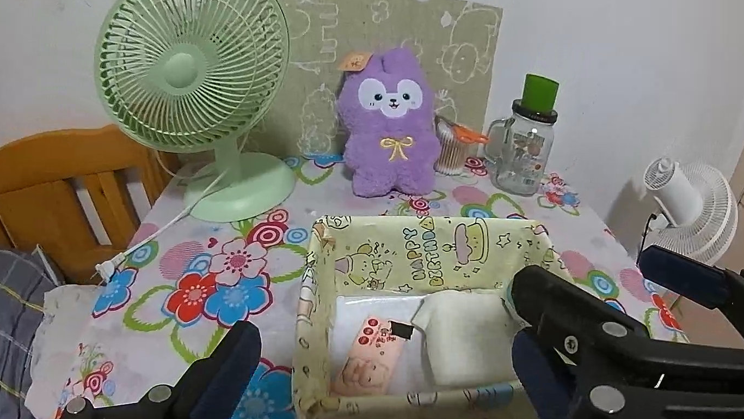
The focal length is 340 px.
Input: Keeping the purple plush rabbit where it is, which way must the green fan be moved to reach it, right or left?
Output: Right
Input: Suppose the purple plush rabbit doesn't move. Would the green fan have to travel farther from the camera or closer to the camera to reach it?
Output: Farther
Input: In the robot's view, is the purple plush rabbit narrower than 200 mm? Return a boolean.
Output: True
